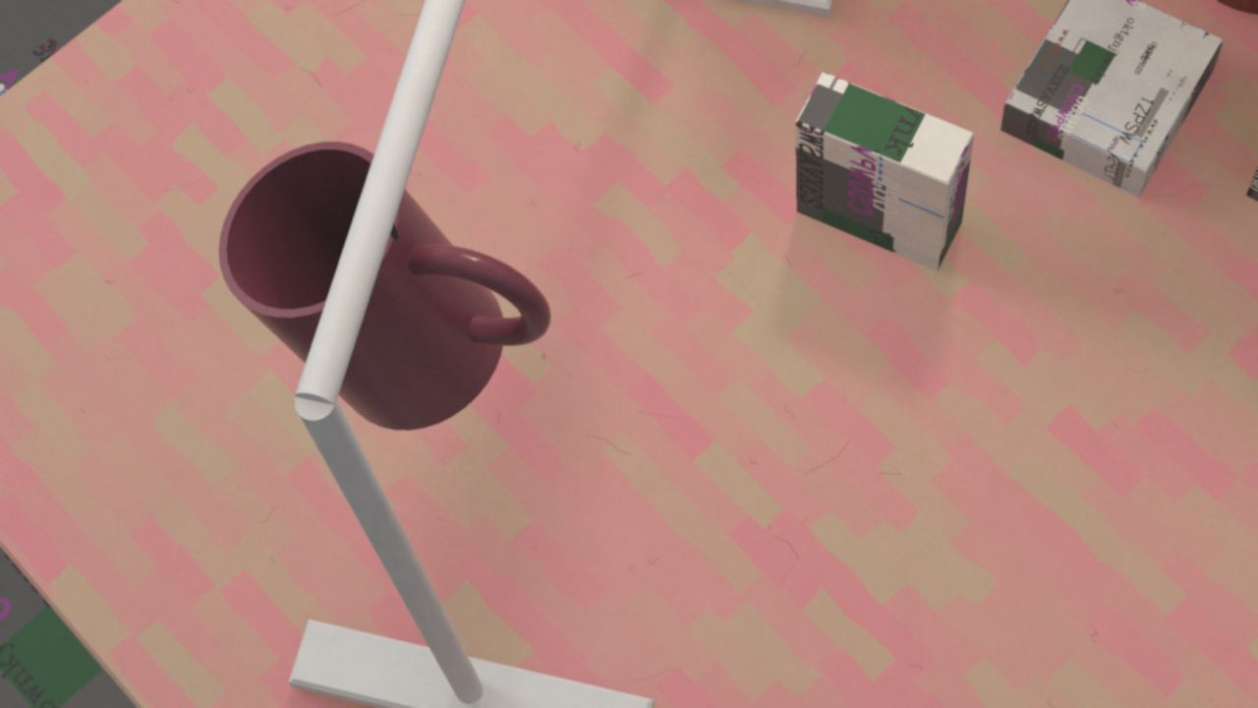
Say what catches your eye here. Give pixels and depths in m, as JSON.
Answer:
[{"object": "box", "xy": [1112, 88], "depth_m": 1.095}]

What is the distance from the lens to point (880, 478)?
1.058 meters

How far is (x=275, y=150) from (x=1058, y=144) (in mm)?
382

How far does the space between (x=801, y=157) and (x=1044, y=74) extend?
0.133 meters

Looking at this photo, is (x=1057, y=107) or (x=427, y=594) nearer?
(x=427, y=594)

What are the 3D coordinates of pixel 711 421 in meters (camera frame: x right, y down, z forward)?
(0.038, 0.031, 1.074)

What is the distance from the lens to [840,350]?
1.083 metres

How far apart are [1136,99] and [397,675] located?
0.435 metres

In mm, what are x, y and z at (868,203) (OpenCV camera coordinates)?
(110, -69, 1066)

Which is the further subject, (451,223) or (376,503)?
(451,223)

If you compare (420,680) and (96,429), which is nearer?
(420,680)

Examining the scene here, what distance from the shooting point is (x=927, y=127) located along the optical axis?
1022mm

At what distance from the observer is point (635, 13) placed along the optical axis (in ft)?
3.811

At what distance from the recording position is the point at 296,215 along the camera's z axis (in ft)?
2.635

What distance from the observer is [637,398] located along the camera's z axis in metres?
1.081

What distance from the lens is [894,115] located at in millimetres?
1026

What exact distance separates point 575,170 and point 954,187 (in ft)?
0.647

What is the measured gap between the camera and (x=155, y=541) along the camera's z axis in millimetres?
1071
